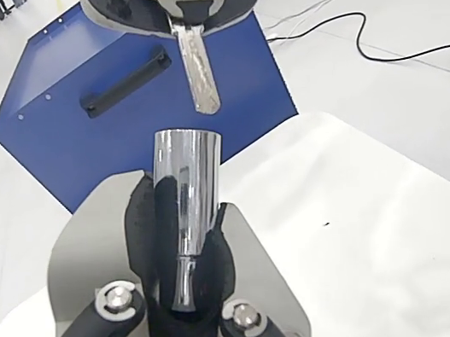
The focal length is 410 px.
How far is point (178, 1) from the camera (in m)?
0.12
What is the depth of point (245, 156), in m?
0.60
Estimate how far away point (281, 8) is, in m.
2.54
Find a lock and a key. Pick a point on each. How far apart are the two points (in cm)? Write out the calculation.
Lock: pixel (185, 201), depth ≈ 11.1 cm
Key: pixel (196, 67), depth ≈ 12.6 cm
Difference across the image ≈ 4.2 cm
Depth difference = 12.6 - 11.1 = 1.5 cm
Straight-line distance = √(difference across the image² + depth difference²) = √(4.2² + 1.5²) = 4.5 cm
